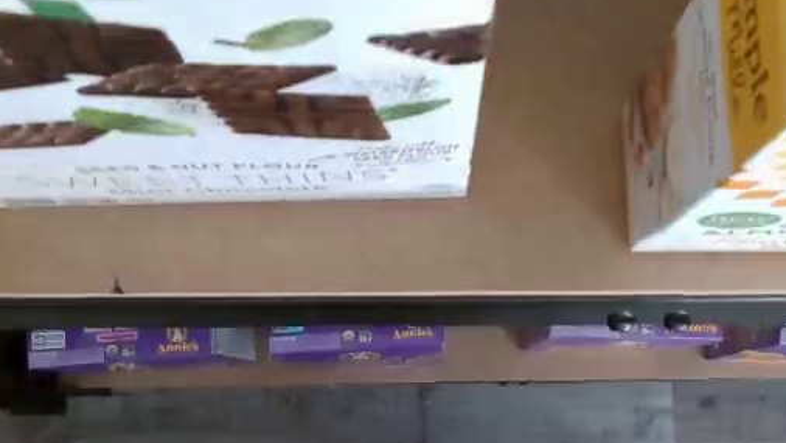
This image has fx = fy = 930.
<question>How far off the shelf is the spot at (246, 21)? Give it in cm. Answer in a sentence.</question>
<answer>Its height is 13.7 cm.</answer>
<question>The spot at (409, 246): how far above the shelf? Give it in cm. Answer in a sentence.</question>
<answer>Its height is 0.0 cm.</answer>
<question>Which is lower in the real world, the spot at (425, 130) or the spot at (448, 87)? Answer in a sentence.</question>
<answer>The spot at (425, 130) is lower.</answer>
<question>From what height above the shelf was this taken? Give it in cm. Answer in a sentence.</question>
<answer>It's 28.3 cm up.</answer>
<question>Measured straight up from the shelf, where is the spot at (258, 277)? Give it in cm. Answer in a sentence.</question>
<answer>Its height is 0.0 cm.</answer>
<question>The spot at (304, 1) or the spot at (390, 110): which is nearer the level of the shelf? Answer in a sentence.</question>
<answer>The spot at (390, 110) is lower.</answer>
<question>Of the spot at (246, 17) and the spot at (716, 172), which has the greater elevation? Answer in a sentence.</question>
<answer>The spot at (246, 17) is higher.</answer>
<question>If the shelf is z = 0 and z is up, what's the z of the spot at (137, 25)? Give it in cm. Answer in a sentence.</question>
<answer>It's 13.7 cm up.</answer>
